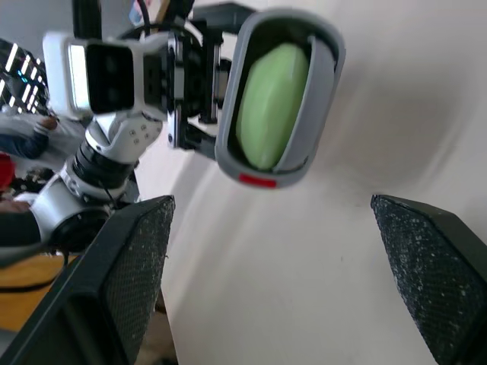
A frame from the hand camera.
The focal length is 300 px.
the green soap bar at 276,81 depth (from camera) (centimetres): 10.9
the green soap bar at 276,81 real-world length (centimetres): 4.9
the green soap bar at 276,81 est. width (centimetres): 2.3
